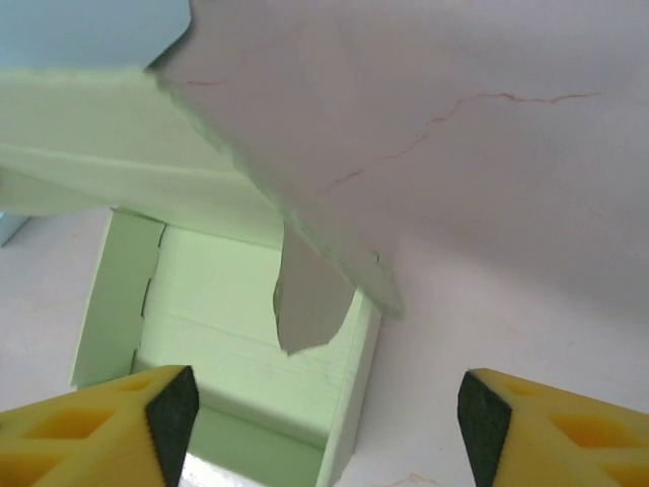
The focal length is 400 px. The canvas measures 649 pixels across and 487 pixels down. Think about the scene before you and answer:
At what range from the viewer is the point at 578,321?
193 millimetres

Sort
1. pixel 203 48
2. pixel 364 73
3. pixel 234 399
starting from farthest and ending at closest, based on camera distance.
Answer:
pixel 203 48 → pixel 364 73 → pixel 234 399

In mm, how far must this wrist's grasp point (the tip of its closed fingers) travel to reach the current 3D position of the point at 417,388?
128

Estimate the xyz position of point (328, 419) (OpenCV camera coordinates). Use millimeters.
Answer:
(3, 94, 213)

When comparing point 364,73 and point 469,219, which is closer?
point 469,219

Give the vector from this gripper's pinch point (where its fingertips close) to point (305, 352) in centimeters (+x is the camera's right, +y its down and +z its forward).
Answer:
(-1.1, 2.7, 12.9)

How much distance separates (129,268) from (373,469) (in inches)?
7.14

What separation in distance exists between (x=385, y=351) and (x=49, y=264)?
24.3 centimetres

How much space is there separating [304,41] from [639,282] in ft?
0.785

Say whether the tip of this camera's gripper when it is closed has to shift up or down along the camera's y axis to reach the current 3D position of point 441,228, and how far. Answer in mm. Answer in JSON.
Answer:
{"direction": "up", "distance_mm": 42}

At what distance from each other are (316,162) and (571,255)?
14.8 cm

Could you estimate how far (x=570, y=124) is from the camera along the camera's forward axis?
0.700ft

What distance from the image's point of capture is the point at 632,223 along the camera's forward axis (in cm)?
19.6

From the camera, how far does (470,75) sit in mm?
233

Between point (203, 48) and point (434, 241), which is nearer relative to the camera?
point (434, 241)

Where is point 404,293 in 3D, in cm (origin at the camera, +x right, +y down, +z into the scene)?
(4.4, 2.7, 21.7)

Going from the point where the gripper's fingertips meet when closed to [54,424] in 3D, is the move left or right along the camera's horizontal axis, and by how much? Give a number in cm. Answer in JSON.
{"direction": "left", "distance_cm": 4.8}

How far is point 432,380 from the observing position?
204 millimetres

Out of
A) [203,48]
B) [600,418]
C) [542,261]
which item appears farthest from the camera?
[203,48]

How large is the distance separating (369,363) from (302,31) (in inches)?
8.61

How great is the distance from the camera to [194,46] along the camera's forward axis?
0.291m

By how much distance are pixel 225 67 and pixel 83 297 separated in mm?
187

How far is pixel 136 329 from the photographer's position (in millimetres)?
249

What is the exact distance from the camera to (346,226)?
0.765 feet

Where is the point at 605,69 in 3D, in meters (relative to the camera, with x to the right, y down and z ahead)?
(0.154, -0.095, 0.215)

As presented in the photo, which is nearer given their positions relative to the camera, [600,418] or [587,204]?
[600,418]

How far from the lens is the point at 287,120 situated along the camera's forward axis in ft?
0.846
